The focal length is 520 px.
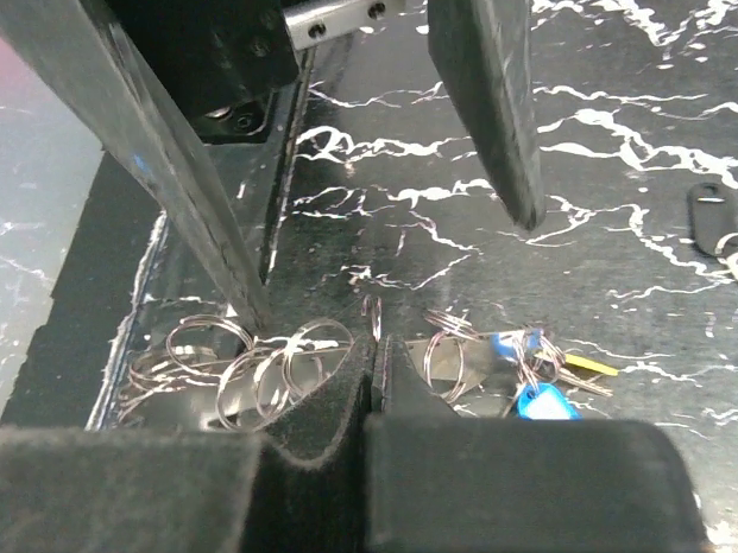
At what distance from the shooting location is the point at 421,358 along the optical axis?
258 mm

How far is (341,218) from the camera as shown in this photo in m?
0.303

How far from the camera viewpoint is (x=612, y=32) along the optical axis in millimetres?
335

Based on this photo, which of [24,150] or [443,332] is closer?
[443,332]

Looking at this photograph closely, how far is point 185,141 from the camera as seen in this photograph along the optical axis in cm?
12.7

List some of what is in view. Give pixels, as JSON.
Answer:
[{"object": "keys", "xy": [548, 405]}]

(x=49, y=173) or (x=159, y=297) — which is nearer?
(x=159, y=297)

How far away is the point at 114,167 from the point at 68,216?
0.042 m

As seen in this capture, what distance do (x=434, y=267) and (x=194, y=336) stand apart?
0.136m

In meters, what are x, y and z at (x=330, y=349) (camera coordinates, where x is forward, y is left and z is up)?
(0.269, 0.019, -0.038)

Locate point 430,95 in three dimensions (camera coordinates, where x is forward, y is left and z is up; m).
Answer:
(0.333, -0.040, 0.117)

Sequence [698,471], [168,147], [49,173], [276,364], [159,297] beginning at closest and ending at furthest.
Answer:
1. [168,147]
2. [698,471]
3. [276,364]
4. [159,297]
5. [49,173]

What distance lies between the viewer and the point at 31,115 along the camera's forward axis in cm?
38.0

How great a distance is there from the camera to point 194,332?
11.32 inches

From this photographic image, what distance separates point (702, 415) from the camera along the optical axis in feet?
0.742

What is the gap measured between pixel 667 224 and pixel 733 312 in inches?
2.23

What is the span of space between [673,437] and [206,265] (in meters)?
0.218

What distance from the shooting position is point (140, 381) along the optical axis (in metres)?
0.280
